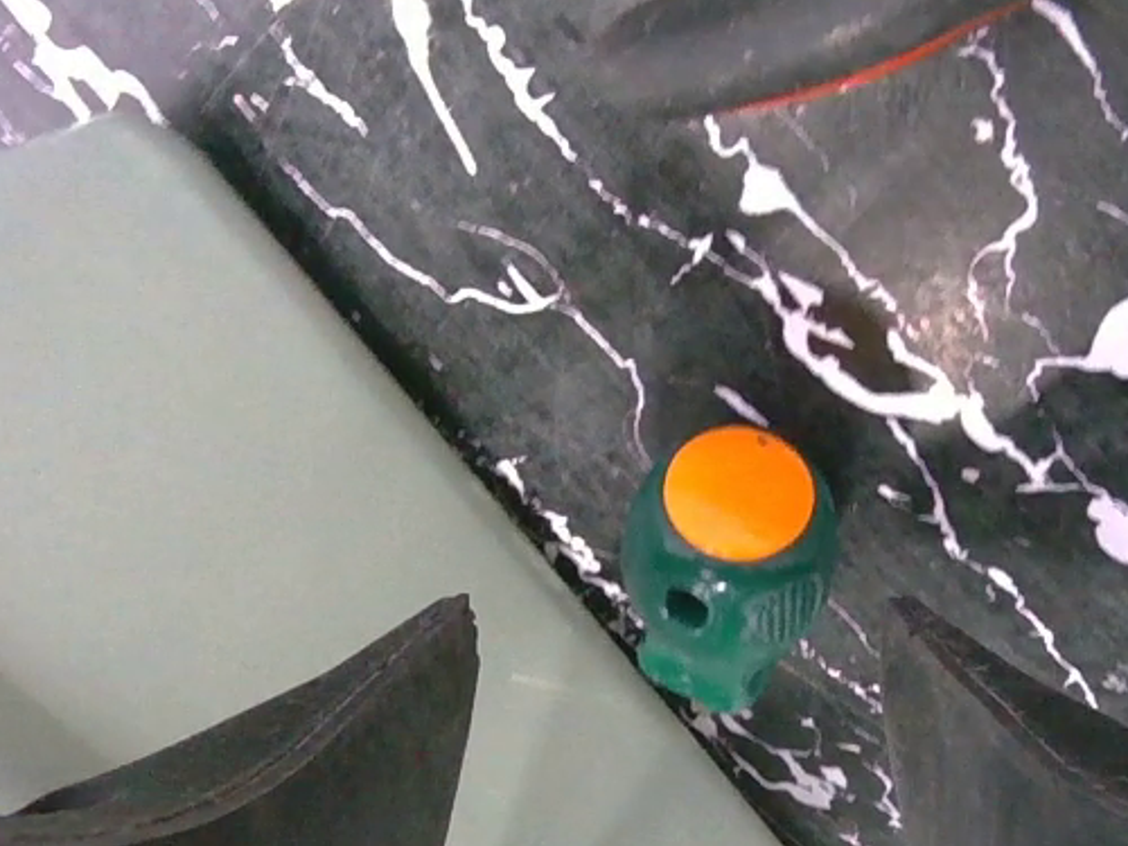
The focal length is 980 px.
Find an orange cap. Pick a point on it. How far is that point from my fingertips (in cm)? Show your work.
Where the fingertips would meet: at (675, 616), depth ≈ 14.9 cm
Orange cap: at (729, 544), depth ≈ 13.7 cm
Ahead = object depth - fingertip depth = 13.7 - 14.9 = -1.2 cm
Right of the fingertips ≈ 0.8 cm
Down from the fingertips ≈ -1.1 cm
Straight-line distance = √(ahead² + right² + down²) = √((-1.2)² + 0.8² + (-1.1)²) = 1.8 cm
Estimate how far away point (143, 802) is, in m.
0.07
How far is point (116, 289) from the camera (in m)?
0.15
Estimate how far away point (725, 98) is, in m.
0.10
